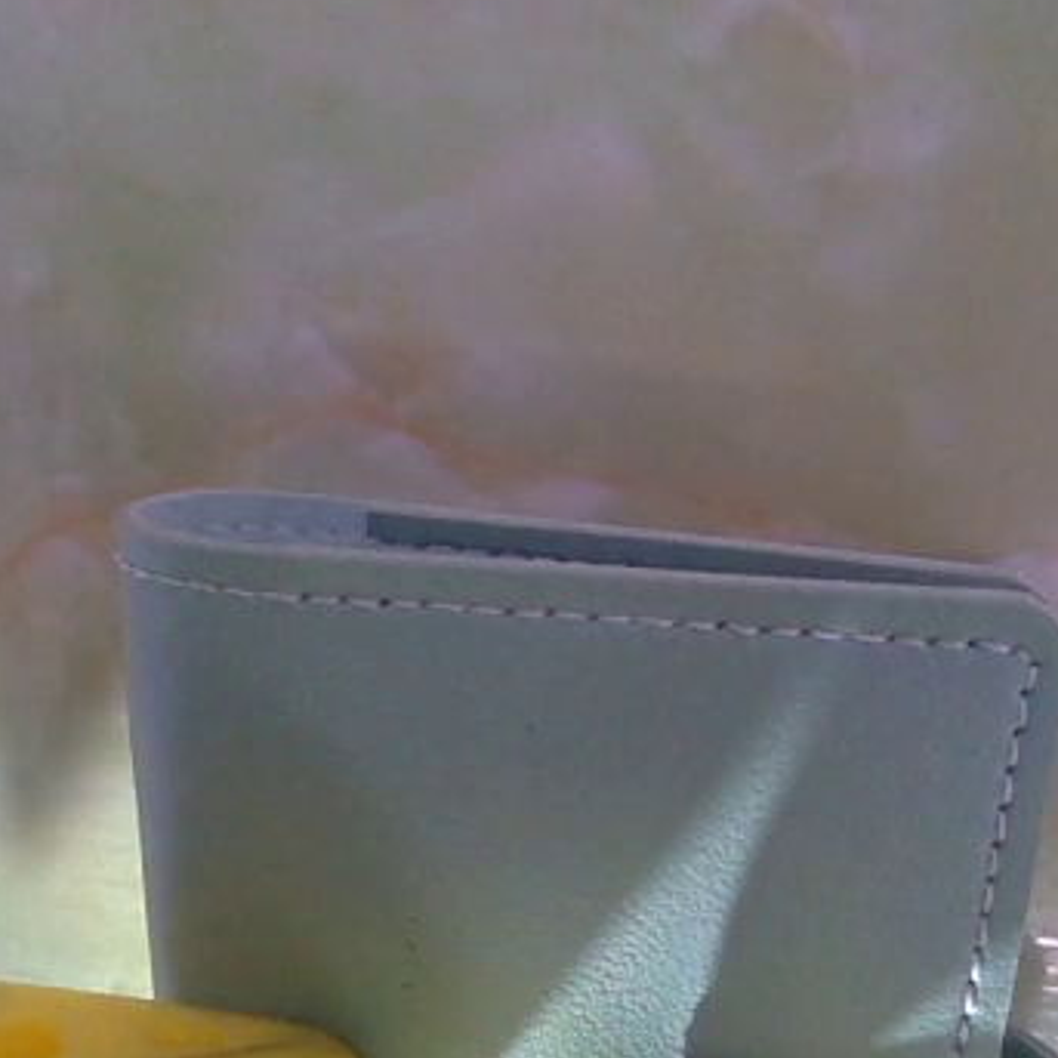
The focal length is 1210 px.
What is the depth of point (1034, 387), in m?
0.094
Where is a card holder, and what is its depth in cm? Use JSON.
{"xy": [532, 806], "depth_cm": 9.3}
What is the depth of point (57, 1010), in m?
0.102
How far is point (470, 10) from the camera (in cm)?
9.3
